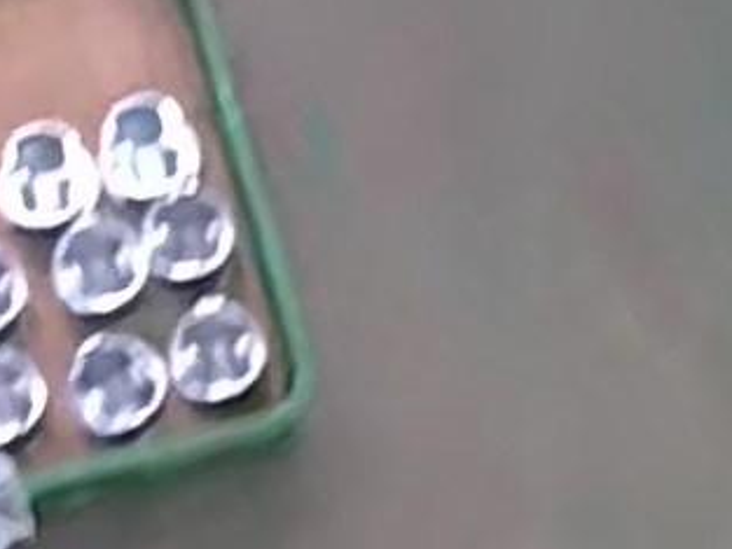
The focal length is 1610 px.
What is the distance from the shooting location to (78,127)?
155.5cm

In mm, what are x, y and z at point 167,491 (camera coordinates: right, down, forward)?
(-188, 206, 1505)

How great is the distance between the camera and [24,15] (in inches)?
62.34

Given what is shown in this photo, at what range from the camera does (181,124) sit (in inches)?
59.27

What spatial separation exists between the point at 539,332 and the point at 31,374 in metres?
0.499

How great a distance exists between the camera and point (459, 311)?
159.4 centimetres

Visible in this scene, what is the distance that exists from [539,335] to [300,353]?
30.5 cm

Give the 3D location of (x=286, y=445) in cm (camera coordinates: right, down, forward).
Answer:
(-7.6, 16.3, 153.4)

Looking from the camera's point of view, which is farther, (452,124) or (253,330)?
(452,124)

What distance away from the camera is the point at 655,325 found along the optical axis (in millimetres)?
1587

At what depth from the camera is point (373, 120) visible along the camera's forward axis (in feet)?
5.464

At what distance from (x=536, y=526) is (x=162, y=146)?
49.9cm

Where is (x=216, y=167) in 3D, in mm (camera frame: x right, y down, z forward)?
(-143, -103, 1535)

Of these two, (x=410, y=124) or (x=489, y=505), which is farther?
(x=410, y=124)

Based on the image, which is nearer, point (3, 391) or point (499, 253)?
point (3, 391)

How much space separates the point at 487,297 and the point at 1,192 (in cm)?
48.5

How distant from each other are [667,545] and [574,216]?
0.343 meters

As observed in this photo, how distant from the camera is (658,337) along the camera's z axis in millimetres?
1581

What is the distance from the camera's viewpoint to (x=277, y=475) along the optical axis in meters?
1.514

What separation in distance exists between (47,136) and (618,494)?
63.5 centimetres

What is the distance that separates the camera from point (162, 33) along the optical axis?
159.3 cm
